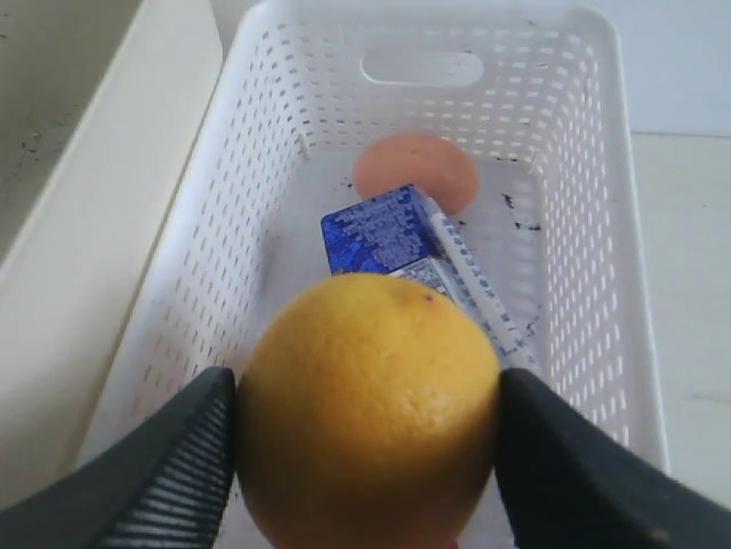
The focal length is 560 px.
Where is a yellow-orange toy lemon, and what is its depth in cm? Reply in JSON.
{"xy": [366, 379], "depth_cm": 9.4}
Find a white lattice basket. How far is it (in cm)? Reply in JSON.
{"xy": [571, 229], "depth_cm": 22.2}
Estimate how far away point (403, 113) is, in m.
0.27
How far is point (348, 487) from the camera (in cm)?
9.3
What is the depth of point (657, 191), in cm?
28.3
